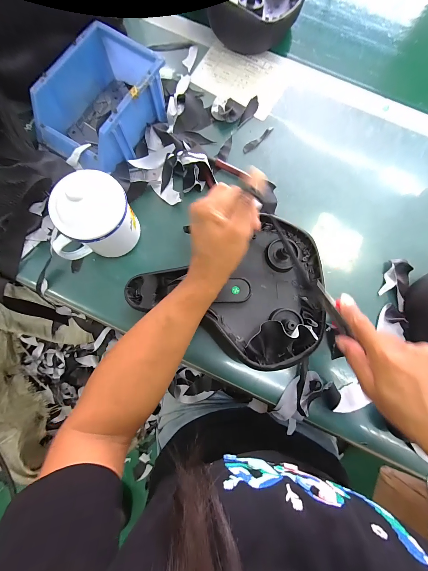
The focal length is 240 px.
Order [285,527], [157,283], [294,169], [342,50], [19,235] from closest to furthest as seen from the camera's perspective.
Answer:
1. [285,527]
2. [157,283]
3. [19,235]
4. [294,169]
5. [342,50]

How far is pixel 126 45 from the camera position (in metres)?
0.334

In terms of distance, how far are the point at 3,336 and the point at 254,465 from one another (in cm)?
76.3

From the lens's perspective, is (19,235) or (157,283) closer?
(157,283)

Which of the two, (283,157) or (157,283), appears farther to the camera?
(283,157)

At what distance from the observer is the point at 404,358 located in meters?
0.206

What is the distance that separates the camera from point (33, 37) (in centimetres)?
36.4

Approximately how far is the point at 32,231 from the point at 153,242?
0.173 meters

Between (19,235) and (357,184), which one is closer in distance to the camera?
(19,235)

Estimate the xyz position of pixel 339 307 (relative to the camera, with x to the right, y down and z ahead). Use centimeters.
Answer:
(14.3, 2.5, 27.2)

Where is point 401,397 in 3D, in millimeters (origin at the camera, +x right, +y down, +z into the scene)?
(156, 94, 199)

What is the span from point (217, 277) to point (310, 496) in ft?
0.604

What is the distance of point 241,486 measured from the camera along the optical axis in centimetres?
17.0

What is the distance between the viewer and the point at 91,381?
0.792 feet

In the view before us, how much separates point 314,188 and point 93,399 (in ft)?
1.367

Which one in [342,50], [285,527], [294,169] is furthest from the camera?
[342,50]

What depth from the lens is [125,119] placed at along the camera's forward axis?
323 mm

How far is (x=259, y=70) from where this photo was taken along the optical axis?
41.9 centimetres

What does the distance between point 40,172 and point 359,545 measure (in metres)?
0.485

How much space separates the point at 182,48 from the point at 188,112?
0.146 metres

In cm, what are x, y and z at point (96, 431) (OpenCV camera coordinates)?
(-10.8, 13.4, 21.9)

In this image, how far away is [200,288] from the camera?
0.780 ft

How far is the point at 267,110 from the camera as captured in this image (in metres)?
0.405
